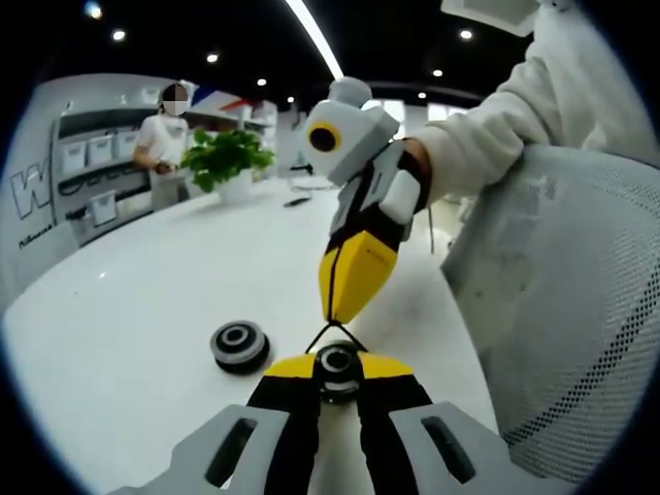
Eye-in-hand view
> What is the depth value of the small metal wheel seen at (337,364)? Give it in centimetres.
Approximately 12 cm.
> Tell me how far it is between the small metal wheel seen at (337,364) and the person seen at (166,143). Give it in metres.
I'd say 1.61 m.
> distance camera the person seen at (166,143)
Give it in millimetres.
That's 986 mm.
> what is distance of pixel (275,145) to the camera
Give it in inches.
169 in, roughly.
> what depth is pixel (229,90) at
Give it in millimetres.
It's about 2832 mm away.
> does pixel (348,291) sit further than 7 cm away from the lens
Yep.
